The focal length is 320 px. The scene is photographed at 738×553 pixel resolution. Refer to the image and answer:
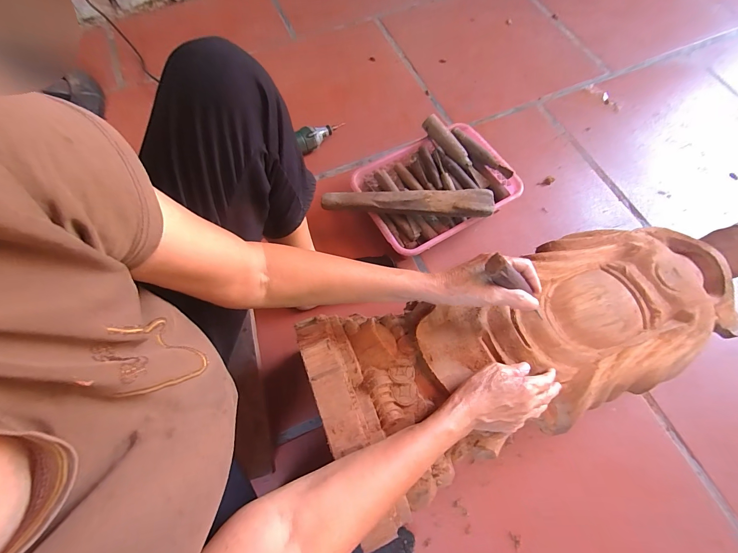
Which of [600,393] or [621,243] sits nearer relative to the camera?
[600,393]

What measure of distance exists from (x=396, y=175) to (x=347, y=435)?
0.554 meters

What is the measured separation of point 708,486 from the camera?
1.806 ft

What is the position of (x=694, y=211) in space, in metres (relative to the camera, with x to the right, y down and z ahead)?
(0.758, -0.152, 0.750)

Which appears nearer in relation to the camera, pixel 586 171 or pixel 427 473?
pixel 427 473

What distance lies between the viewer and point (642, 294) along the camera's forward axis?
0.505 meters

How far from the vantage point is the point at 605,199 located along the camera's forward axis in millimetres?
765

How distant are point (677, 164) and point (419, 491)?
99.7 centimetres

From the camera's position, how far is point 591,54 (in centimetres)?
94.7

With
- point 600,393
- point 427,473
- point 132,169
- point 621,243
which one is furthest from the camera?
point 621,243

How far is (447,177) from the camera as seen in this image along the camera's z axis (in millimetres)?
692

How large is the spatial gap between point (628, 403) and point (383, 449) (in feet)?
1.816

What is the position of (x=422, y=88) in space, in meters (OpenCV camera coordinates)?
(0.153, -0.535, 0.916)

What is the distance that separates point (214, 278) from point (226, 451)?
0.150 metres

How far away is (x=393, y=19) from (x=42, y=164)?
3.990 feet

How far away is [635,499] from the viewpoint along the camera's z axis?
1.791 feet

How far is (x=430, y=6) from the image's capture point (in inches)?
41.54

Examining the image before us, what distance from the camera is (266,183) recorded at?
356 millimetres

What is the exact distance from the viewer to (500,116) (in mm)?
875

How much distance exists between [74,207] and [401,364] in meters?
0.367

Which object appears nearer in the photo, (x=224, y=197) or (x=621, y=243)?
(x=224, y=197)

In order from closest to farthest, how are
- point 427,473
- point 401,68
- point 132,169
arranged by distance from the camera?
point 132,169
point 427,473
point 401,68

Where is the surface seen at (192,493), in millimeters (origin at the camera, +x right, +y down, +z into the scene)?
(-124, 152, 225)
